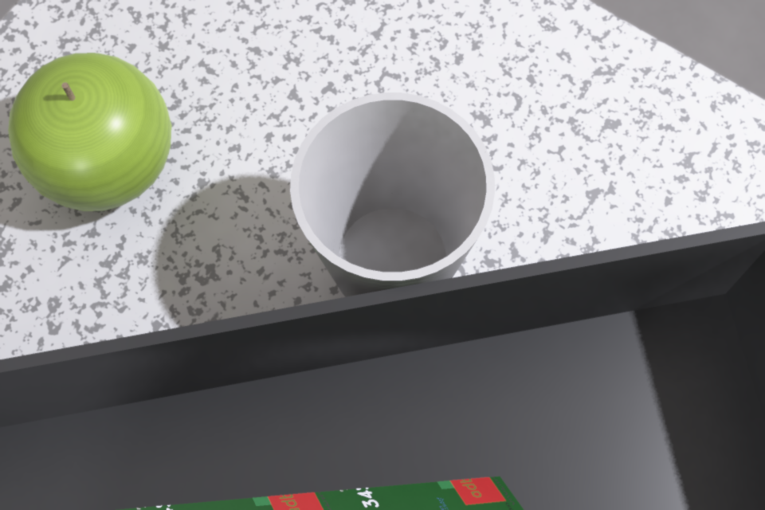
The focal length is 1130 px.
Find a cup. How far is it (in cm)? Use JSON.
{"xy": [391, 191], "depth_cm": 46.7}
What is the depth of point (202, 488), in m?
0.440
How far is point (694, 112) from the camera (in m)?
0.497
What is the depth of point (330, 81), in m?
0.504
